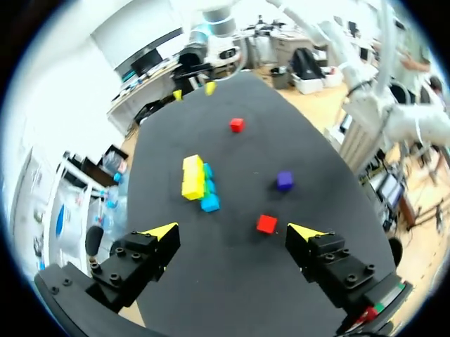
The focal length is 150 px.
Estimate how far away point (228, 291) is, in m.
0.233
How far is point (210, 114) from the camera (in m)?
0.543
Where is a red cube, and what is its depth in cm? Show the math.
Location: (267, 225)
Endpoints: (257, 221), (275, 227)
Span in pixels = √((275 − 257)² + (227 − 221)²) = 19 px
Actual span ≈ 3.5 cm
Distance from the camera = focal length × actual span / span in pixels = 150 × 3.5 / 19 = 27.6 cm
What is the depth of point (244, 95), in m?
0.553
